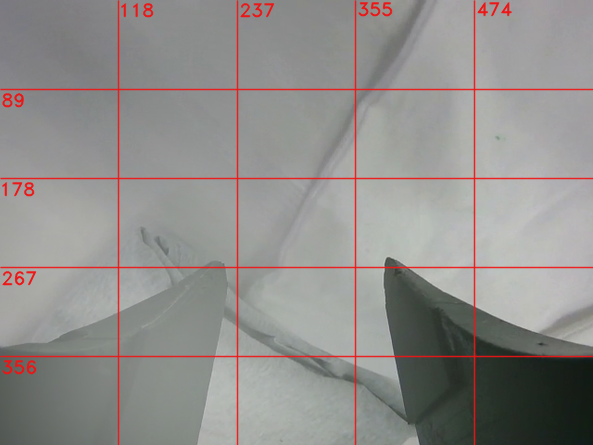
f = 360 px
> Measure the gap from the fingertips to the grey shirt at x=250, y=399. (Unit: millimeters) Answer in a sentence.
The grey shirt at x=250, y=399 lies roughly 104 millimetres from the fingertips.
